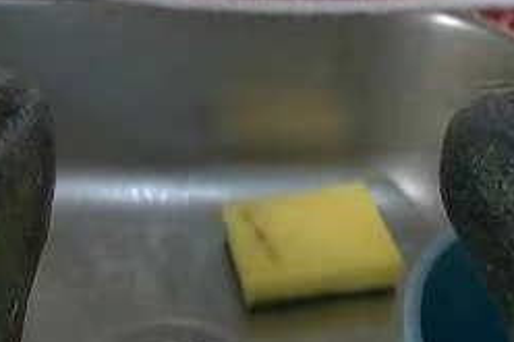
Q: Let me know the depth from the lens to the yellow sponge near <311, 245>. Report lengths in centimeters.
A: 49.4 cm.
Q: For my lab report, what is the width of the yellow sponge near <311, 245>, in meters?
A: 0.098 m.
